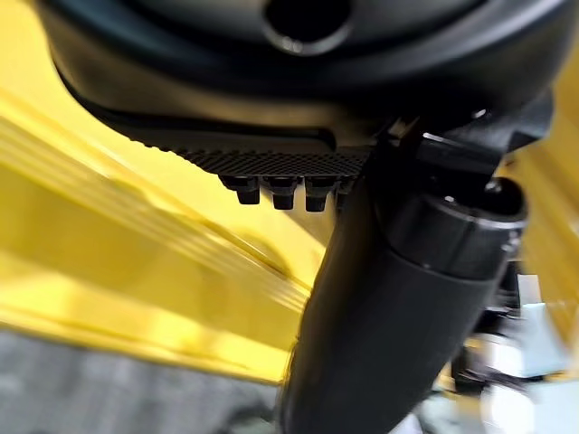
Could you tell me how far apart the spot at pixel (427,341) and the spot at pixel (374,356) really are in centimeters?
1.3
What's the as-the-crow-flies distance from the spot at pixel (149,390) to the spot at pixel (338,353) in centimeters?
78.7
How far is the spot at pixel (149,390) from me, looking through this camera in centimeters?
66.0
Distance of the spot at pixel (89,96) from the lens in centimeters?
5.3
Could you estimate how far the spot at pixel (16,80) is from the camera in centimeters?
17.7
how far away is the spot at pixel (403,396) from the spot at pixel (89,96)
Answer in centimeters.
9.8
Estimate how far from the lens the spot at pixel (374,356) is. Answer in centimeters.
6.6
